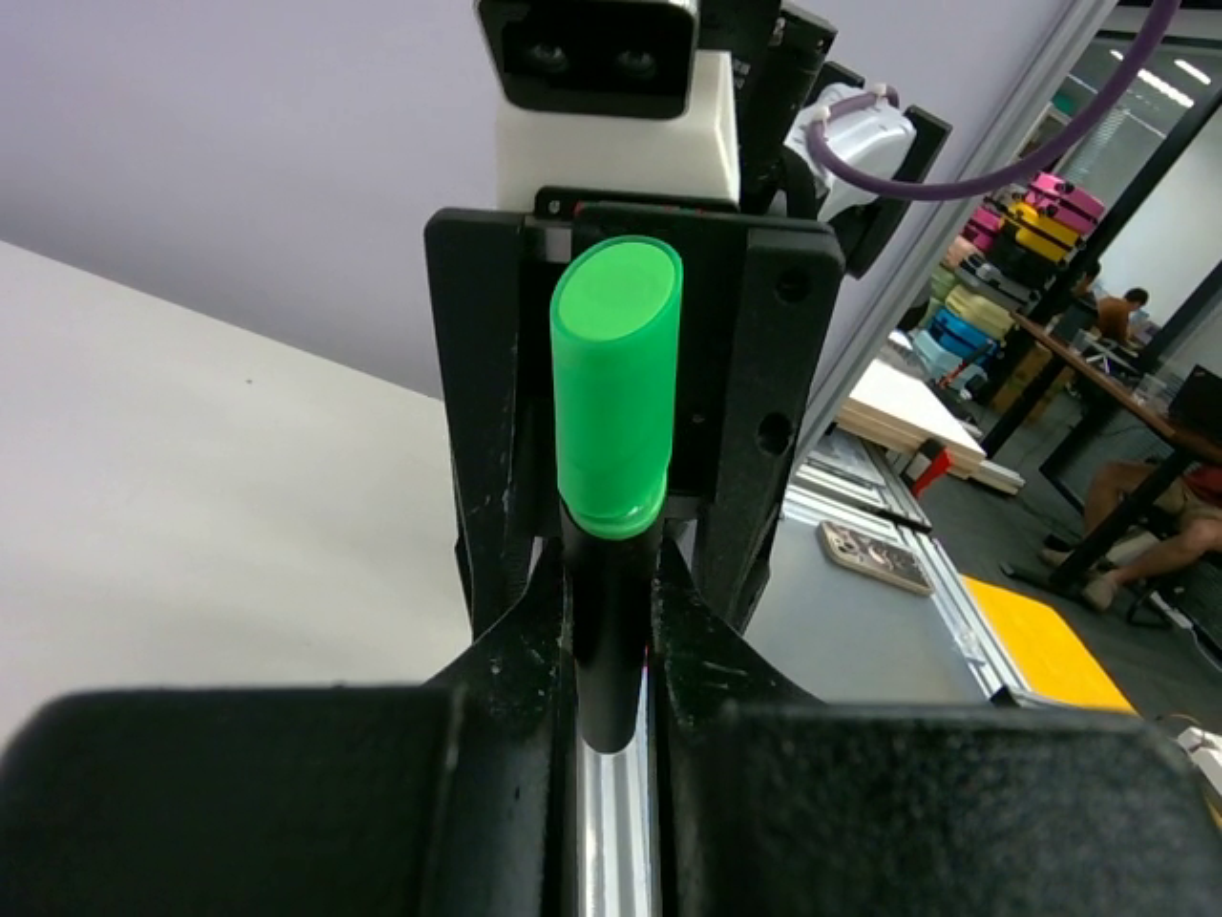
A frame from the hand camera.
<question>4 centimeters: is the green cap at column 617, row 297 wider than that? Return JSON.</question>
<answer>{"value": false}</answer>
<question>Estimate the camera's range to the green cap at column 617, row 297. Measure in cm. Return JSON.</question>
<answer>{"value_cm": 9.0}</answer>
<question>how big is the green cap at column 617, row 297 lengthwise
Measure in cm. Return JSON.</question>
<answer>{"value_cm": 4.1}</answer>
